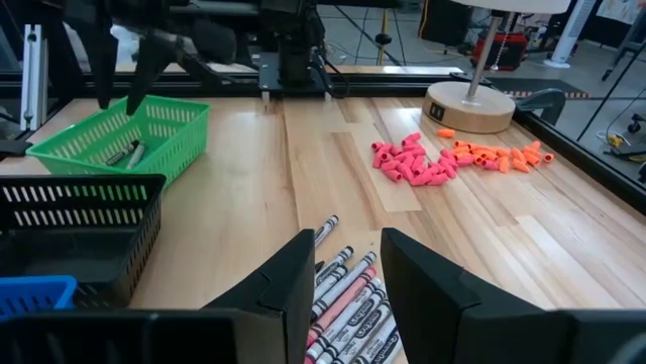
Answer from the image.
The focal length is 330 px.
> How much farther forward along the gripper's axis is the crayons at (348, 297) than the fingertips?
approx. 10.9 cm
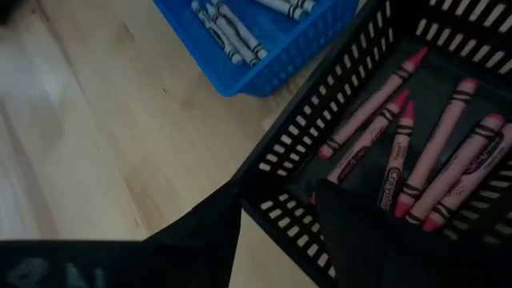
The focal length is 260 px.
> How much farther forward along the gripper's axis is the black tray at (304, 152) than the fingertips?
approx. 6.3 cm
